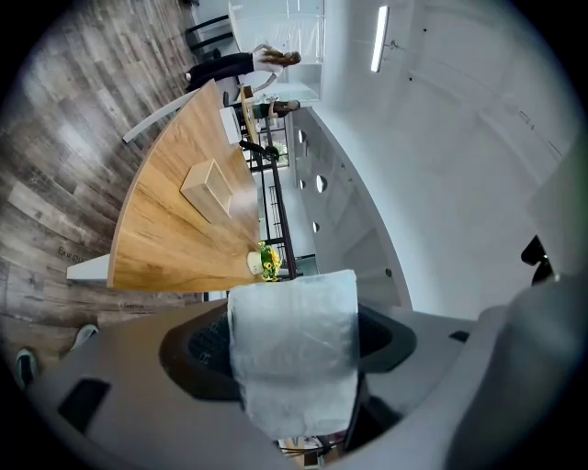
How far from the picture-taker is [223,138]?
60.5 centimetres

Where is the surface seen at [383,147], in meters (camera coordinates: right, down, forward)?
(1.640, -1.567, 2.046)

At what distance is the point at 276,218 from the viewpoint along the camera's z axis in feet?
25.467

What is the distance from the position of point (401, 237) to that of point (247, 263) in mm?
1637

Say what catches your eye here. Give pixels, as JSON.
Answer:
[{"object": "packet", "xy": [295, 367]}]

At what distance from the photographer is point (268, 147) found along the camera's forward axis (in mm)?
1212

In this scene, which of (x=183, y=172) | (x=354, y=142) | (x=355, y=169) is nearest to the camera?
(x=183, y=172)

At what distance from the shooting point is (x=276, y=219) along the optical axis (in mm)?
7744

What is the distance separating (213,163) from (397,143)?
10.712 feet

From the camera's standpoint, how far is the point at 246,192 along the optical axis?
0.935 m

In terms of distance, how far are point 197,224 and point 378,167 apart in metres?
2.382

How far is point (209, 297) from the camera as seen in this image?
1.226m

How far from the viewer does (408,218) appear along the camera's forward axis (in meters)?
1.463

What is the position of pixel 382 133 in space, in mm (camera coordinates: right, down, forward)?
(1843, -2068, 2231)

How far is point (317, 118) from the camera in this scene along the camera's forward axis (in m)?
2.614

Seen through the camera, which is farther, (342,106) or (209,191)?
(342,106)

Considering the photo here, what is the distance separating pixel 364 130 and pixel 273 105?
1846 mm
